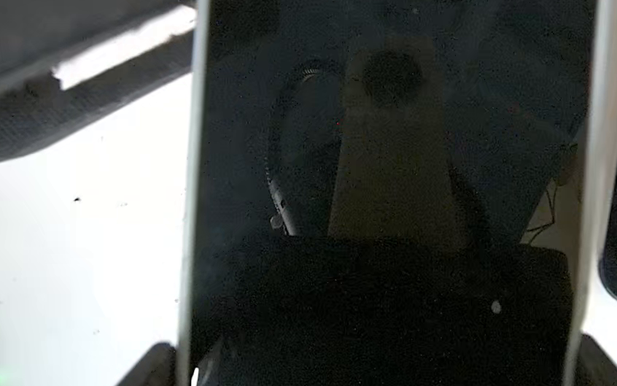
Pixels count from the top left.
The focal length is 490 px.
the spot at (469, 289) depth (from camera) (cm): 8.9
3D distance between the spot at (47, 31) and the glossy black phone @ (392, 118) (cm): 5.3
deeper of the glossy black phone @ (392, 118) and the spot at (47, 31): glossy black phone @ (392, 118)
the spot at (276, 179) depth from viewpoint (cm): 9.0
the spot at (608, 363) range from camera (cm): 9.0
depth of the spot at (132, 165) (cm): 26.7
